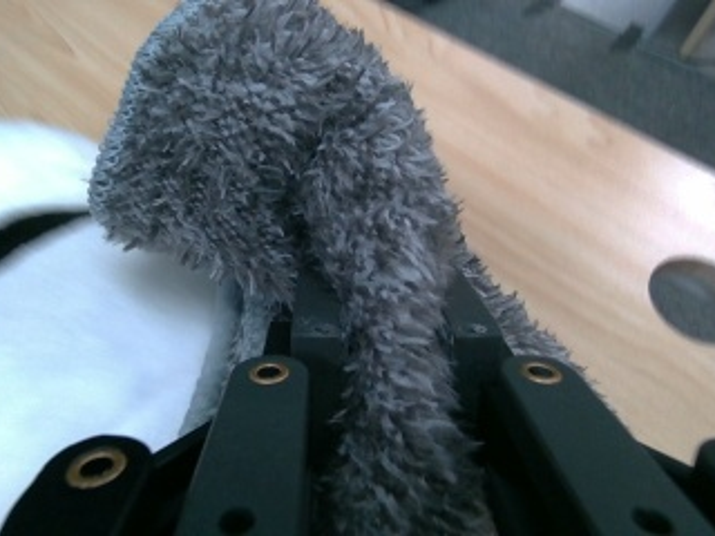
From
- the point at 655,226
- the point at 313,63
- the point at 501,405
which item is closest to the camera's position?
the point at 501,405

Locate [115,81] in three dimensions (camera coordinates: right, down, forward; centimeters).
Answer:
(-17.4, -13.4, 33.9)

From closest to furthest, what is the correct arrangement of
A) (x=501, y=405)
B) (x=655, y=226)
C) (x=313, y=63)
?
(x=501, y=405) < (x=313, y=63) < (x=655, y=226)

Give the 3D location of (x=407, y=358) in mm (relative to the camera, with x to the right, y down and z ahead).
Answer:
(8, 14, 75)

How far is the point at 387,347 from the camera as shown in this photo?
0.076 m

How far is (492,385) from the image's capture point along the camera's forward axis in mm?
74

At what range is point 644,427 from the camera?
223mm

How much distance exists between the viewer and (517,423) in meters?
0.065

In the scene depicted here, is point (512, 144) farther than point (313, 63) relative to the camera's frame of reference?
Yes

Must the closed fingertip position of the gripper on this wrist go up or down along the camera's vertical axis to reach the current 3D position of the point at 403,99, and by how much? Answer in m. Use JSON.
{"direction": "up", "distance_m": 0.040}

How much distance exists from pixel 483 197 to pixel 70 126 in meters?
0.274

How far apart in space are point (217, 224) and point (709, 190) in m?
0.297

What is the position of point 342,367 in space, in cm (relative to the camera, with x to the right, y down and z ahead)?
(-0.2, 1.6, 7.8)

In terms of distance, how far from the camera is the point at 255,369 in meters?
0.072

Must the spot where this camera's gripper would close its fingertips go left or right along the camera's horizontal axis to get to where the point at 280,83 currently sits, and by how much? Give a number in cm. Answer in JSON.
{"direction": "left", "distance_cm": 1.9}

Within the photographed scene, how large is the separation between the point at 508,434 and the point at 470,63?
325 mm

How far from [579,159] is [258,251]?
257mm

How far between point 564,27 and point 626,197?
128.7 cm

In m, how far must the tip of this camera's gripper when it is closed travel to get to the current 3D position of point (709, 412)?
0.202

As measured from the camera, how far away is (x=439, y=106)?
1.056 feet

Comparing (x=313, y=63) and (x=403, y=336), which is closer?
(x=403, y=336)

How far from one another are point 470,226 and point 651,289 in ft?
0.320

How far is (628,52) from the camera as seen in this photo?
1.285 meters

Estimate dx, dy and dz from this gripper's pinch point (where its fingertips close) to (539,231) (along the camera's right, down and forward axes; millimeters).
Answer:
(97, -27, 161)

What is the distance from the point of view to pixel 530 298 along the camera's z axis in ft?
0.833

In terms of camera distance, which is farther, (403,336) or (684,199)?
(684,199)

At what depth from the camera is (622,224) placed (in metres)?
0.276
